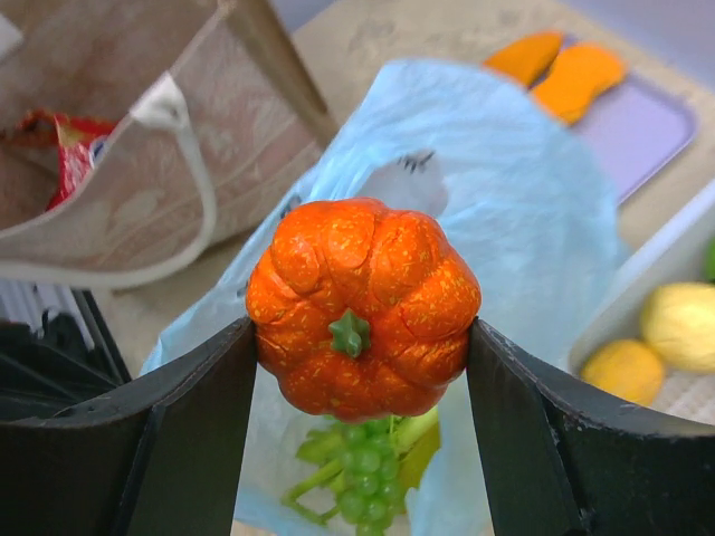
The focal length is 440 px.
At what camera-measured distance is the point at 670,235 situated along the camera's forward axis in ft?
1.07

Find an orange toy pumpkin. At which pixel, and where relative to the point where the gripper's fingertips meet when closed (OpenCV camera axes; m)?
(363, 307), offset (0.001, -0.008, -0.021)

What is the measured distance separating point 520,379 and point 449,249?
0.05 metres

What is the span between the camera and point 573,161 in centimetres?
24.8

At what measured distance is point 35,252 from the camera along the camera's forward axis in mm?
333

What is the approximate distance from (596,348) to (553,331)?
15.3 centimetres

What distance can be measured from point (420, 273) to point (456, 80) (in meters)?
0.18

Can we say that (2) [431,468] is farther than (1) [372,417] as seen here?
Yes

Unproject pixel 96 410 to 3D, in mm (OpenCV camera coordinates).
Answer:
(-45, 22, 72)

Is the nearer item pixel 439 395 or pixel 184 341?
pixel 439 395

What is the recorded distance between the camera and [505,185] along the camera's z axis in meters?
0.24

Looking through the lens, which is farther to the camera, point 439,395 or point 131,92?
point 131,92

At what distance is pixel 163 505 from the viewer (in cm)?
7.3

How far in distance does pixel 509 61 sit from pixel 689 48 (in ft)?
0.62

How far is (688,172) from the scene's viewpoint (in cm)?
44.1

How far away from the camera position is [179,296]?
53.0cm

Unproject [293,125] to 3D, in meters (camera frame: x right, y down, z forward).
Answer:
(-0.065, -0.134, 0.392)

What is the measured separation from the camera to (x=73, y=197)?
0.29 meters
